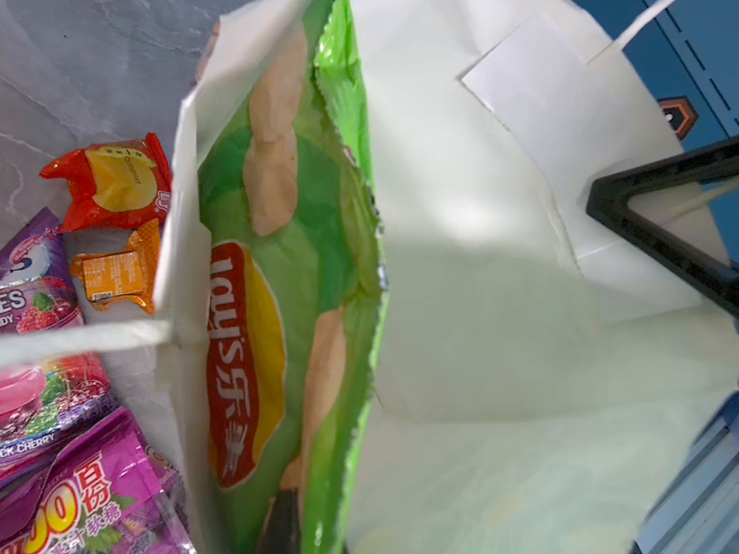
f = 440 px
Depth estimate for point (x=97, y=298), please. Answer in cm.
Approx. 31.1 cm.
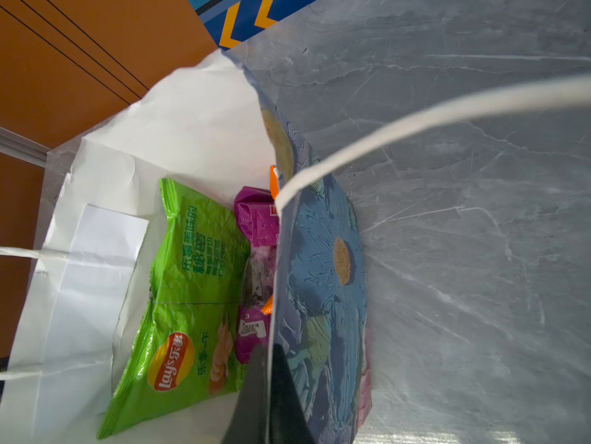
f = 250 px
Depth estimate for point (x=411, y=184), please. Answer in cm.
Approx. 34.0 cm.
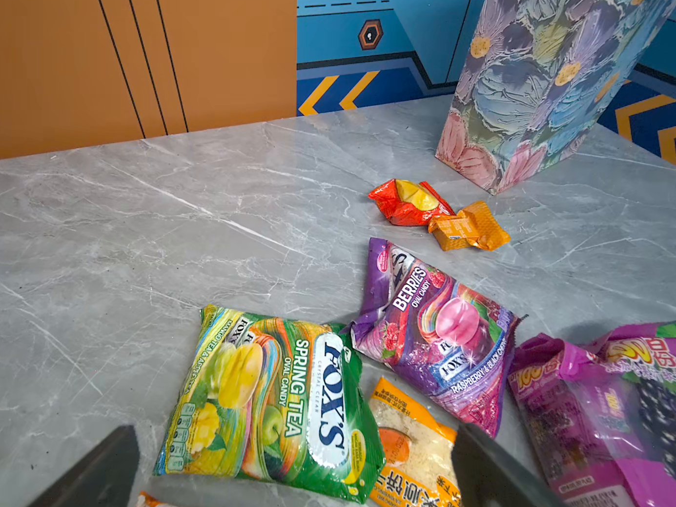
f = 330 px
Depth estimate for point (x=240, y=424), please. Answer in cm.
Approx. 23.0 cm.
